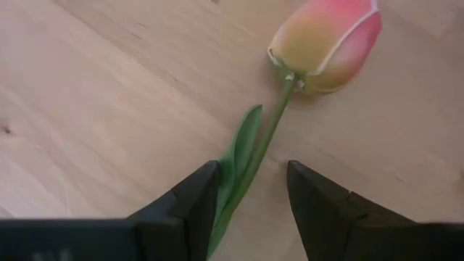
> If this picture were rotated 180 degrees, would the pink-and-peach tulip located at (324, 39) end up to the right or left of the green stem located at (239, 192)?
left
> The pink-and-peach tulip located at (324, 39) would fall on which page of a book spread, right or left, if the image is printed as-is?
right
